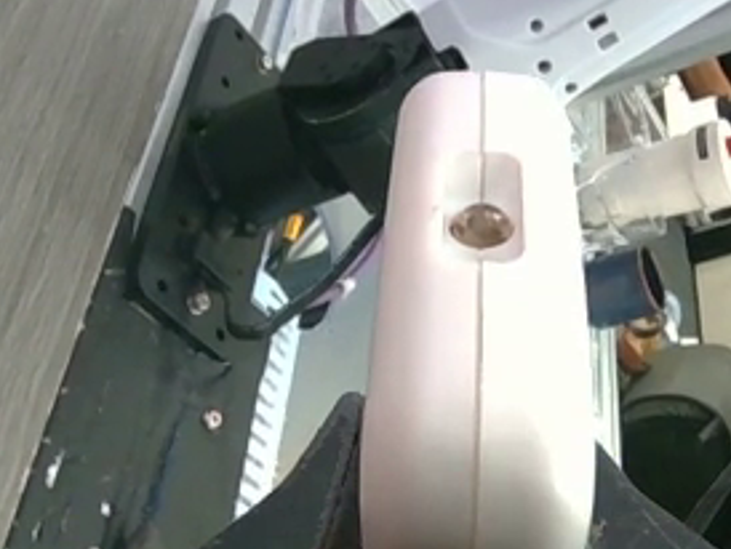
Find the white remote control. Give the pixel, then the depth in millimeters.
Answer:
(478, 334), 76 millimeters

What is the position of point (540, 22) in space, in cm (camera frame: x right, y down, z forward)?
(7.5, -10.7, 44.0)

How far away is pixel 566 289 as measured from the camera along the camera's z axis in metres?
0.082

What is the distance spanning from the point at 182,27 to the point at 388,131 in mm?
167

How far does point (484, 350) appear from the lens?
75 millimetres

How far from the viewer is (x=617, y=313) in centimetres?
90.2

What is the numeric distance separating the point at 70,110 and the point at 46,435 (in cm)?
14.9

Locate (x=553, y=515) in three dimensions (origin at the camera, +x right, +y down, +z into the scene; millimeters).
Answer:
(13, 17, 71)

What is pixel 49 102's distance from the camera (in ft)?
1.541

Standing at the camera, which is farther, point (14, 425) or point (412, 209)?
point (14, 425)

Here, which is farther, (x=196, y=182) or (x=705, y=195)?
(x=705, y=195)

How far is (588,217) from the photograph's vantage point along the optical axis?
3.247ft

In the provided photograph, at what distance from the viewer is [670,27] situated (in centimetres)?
44.7

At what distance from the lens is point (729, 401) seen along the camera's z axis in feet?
9.176

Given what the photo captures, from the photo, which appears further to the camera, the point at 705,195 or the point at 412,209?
the point at 705,195

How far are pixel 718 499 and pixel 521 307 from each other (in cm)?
11.3

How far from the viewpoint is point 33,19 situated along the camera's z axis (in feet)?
1.560

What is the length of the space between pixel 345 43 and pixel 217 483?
0.687 ft
